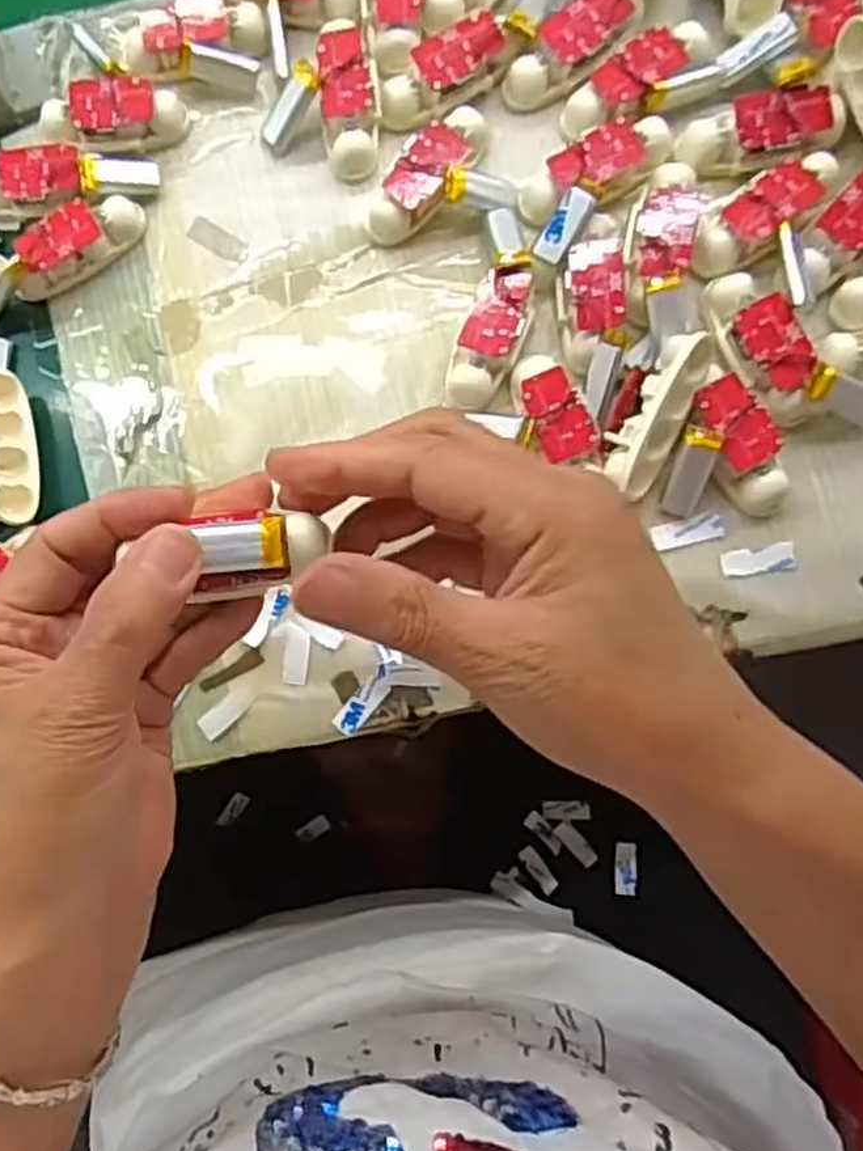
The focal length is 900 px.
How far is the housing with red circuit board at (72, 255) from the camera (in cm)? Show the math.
Endpoints: (13, 277), (143, 206)
Actual size ≈ 6.4 cm
Size in pixels = sqrt((143 - 13)^2 + (277 - 206)^2) = 148 px
Depth = focal length * actual size / size in pixels = 900 * 6.4 / 148 = 38.9 cm
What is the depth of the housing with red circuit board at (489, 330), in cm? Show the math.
Endpoints: (524, 265), (463, 410)
Actual size ≈ 6.4 cm
Size in pixels = sqrt((524 - 463)^2 + (410 - 265)^2) = 157 px
Depth = focal length * actual size / size in pixels = 900 * 6.4 / 157 = 36.7 cm
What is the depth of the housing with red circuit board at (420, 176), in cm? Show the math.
Endpoints: (476, 109), (372, 238)
Actual size ≈ 6.9 cm
Size in pixels = sqrt((476 - 372)^2 + (238 - 109)^2) = 166 px
Depth = focal length * actual size / size in pixels = 900 * 6.9 / 166 = 37.4 cm
